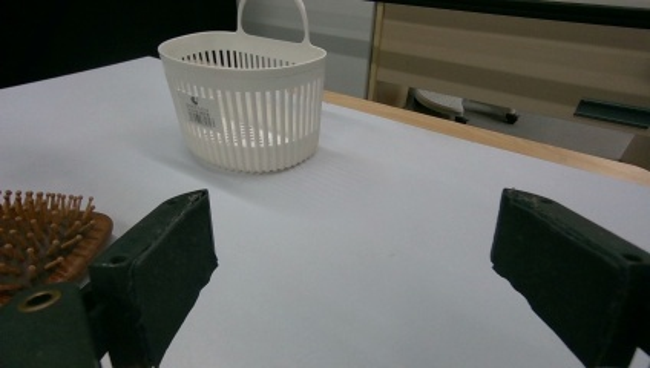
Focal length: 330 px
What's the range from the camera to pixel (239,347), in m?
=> roughly 0.178 m
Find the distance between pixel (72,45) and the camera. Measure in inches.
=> roughly 49.1 in
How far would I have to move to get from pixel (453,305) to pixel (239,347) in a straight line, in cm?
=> roughly 12.7 cm
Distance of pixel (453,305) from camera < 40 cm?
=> yes
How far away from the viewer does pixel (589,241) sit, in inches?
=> roughly 2.7 in
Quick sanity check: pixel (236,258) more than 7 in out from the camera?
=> yes
